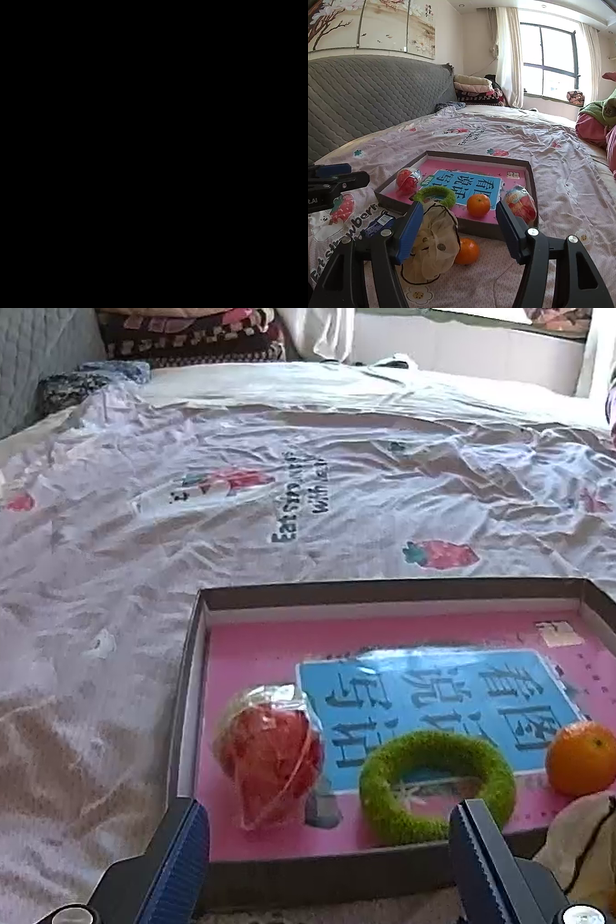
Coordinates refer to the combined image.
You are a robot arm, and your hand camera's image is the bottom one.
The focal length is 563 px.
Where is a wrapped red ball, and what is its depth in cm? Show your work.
Position in the image: (268, 752)
Edges: (246, 691), (290, 814)
Size in the image = sqrt((290 - 246)^2 + (814 - 691)^2) = 131 px
True size ≈ 5.9 cm
Depth = focal length * true size / size in the image = 563 * 5.9 / 131 = 25.4 cm
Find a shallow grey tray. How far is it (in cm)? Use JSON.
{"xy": [190, 715], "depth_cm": 30.0}
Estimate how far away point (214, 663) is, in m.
0.357
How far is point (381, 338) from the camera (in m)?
2.493
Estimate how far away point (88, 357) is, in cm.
136.5
